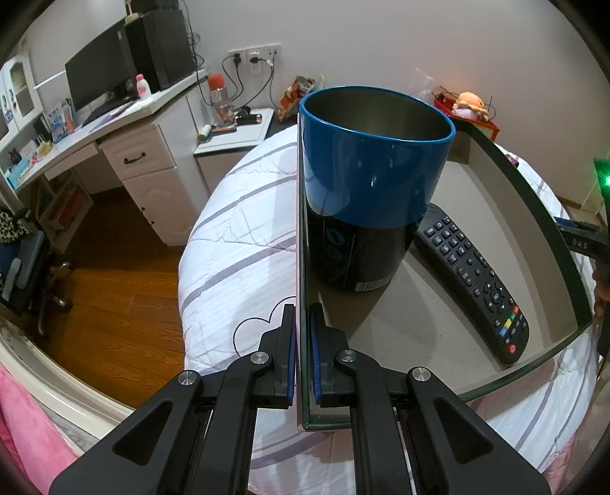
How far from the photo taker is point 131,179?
2.398 ft

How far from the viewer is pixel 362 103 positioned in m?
0.105

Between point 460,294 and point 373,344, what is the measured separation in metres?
0.075

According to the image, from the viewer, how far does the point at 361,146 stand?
7.4cm

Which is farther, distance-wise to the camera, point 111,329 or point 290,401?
point 111,329

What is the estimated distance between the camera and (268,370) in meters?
0.076

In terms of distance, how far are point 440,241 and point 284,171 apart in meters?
0.167

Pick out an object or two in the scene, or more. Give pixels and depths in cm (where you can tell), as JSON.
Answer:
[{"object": "white quilt", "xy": [236, 235], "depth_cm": 19.2}, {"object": "blue-and-black cup", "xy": [371, 182], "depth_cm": 8.4}, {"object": "black remote", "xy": [472, 282], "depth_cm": 13.4}, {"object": "storage box", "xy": [534, 213]}]

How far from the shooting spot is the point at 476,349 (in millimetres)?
119

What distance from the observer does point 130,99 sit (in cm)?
64.2

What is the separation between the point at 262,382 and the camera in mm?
71

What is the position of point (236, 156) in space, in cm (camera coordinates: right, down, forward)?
(-24.3, -37.0, 85.6)

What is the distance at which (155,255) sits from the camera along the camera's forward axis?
107.3cm

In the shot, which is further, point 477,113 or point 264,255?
point 477,113

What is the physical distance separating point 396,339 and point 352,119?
0.134 metres

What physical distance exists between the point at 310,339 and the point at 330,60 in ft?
3.798

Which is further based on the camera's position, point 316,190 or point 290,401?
point 316,190

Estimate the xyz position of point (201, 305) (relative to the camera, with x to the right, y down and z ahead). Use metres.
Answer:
(-0.071, 0.041, 0.159)
